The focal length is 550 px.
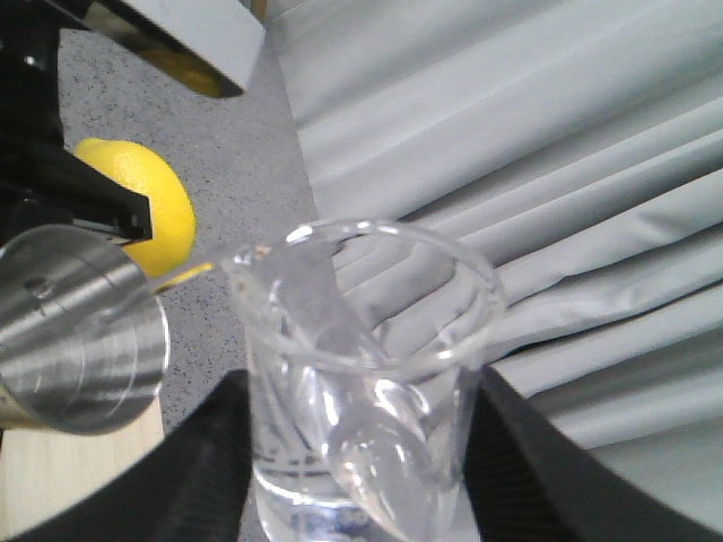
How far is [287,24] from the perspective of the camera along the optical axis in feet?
2.620

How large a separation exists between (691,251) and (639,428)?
17.1cm

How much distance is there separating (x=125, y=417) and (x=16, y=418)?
2.2 cm

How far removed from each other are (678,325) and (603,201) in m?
0.137

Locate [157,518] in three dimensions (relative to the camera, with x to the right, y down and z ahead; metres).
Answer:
(-0.024, 0.031, 0.066)

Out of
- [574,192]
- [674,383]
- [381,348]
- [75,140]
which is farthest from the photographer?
[574,192]

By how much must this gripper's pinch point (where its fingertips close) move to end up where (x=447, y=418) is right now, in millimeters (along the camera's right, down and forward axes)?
(19, 7, 16)

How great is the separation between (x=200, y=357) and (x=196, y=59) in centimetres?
30.6

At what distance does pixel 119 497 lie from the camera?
0.232ft

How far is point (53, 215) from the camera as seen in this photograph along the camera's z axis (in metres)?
0.162

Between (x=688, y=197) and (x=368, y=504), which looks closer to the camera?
(x=368, y=504)

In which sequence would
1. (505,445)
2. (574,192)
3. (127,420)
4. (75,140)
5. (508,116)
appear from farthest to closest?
(508,116), (574,192), (75,140), (127,420), (505,445)

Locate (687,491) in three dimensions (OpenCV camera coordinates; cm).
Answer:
(28.8, 20.8, 49.9)

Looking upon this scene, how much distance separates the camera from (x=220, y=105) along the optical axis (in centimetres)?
59.2

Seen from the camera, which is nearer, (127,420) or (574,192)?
(127,420)

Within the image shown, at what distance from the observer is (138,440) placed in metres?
0.314

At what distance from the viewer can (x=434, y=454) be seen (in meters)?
0.139

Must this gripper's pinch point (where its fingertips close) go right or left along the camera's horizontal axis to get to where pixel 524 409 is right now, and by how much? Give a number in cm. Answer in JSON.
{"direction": "right", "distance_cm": 2.6}

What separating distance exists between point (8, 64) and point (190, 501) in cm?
12.8

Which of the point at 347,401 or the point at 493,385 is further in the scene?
the point at 347,401

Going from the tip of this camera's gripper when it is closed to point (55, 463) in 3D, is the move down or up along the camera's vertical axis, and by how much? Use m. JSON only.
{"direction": "down", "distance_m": 0.066}

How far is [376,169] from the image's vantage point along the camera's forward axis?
691 mm

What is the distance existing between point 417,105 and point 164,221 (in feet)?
1.552

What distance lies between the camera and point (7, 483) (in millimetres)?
243

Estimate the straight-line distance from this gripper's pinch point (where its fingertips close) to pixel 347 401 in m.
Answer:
0.013

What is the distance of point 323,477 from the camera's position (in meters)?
0.132

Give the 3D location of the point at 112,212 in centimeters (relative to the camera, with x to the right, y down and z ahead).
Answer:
(-9.4, -1.7, 20.8)
